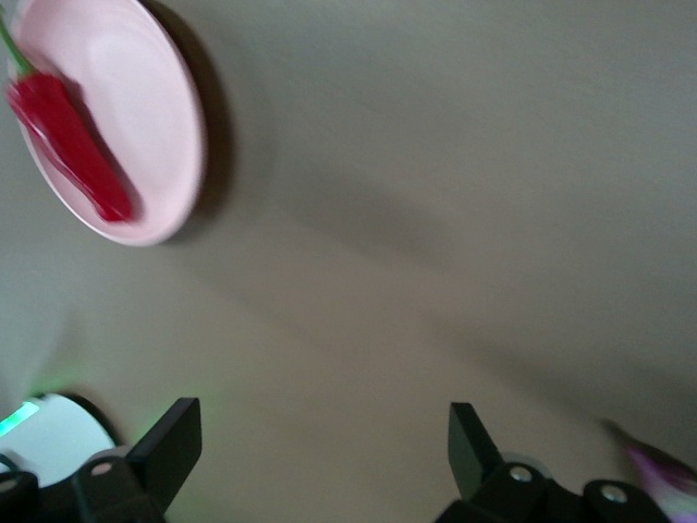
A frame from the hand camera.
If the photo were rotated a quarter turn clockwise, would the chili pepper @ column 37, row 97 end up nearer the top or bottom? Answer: Top.
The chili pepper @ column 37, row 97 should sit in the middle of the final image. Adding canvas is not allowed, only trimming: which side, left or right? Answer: Right.
